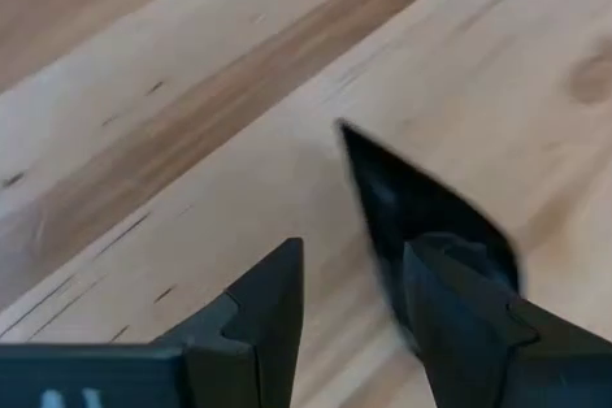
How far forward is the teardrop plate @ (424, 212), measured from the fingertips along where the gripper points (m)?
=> 0.016m forward.
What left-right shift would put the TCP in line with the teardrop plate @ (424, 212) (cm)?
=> About 1.9cm to the right, I think.
